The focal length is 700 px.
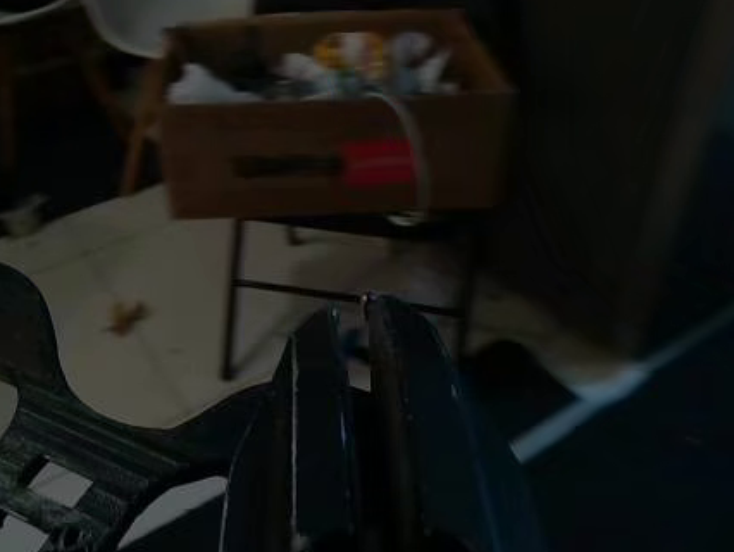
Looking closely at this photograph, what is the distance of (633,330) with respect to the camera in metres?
1.147

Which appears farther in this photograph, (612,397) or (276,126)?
(612,397)

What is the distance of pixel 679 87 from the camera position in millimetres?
924

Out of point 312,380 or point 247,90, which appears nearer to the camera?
point 312,380

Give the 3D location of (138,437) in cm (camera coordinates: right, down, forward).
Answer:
(-3.6, 2.5, 10.9)

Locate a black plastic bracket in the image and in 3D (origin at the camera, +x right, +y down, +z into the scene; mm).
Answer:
[33,464], at (-48, 27, 99)

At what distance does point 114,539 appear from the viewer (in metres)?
0.096

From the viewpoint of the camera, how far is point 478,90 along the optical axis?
83.1cm

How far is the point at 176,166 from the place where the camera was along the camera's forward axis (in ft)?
2.832

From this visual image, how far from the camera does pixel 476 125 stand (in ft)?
2.791

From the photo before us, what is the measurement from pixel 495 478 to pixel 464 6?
1.063m

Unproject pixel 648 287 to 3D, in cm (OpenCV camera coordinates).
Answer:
(41.4, 1.4, 108.4)

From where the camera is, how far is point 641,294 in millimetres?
1101

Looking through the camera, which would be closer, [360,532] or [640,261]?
[360,532]

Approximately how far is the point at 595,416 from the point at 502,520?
110.3 cm

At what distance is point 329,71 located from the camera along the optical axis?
0.870 m

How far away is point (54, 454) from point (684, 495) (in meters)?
1.043

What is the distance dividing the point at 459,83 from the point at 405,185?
0.600ft
